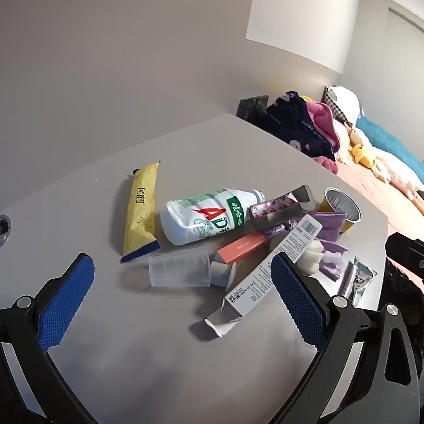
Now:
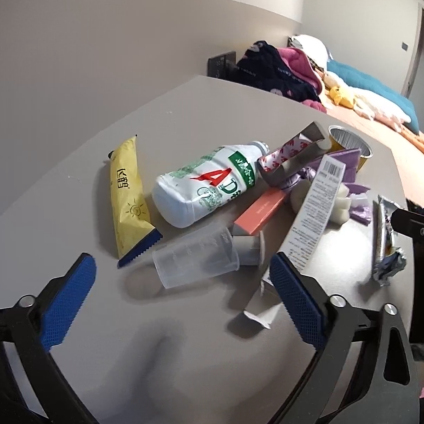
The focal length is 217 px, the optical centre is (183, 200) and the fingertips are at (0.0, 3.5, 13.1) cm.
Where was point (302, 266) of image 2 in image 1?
[258, 297]
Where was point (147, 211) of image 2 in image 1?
[153, 226]
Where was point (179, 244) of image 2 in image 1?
[171, 256]
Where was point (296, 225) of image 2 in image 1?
[263, 264]
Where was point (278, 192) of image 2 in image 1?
[260, 236]
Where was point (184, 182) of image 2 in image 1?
[187, 211]
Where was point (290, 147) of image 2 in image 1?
[281, 201]
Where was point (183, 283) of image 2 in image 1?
[166, 285]
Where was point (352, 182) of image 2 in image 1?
[331, 241]
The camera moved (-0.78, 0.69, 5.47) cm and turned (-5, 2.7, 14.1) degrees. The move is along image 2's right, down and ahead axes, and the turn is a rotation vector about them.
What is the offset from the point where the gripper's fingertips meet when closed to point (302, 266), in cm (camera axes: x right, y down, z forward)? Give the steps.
Same point in image 1: (258, 297)
Lens distortion: too large to triangulate
Depth by eye ~ 13.9 cm
Right of the camera ~ 8.9 cm
Down from the camera ~ 5.0 cm
Offset = (right, down, depth) - fingertips = (8.9, 5.0, 13.9) - (0.0, 3.5, 13.1) = (8.9, 1.5, 0.8) cm
Would the fingertips close on that exact spot? no
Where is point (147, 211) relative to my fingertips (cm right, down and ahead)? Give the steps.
Same point in image 1: (153, 226)
Lens distortion: small
Corrected for the turn = (153, 226) rotated by (5, -2.7, -14.1) degrees = (148, 215)
Parallax in y = 215 - 211 = 4 px, too small to triangulate
Depth by eye ~ 19.4 cm
Right of the camera = (x - centre x) * depth / focal length = (147 - 183) * 19.4 / 217 = -3.2 cm
Down from the camera = (y - centre y) * depth / focal length = (211 - 200) * 19.4 / 217 = 1.0 cm
Offset = (right, down, depth) - fingertips = (-3.2, 1.0, 19.4) - (0.0, 3.5, 13.1) = (-3.2, -2.5, 6.3) cm
Would the fingertips close on that exact spot? no
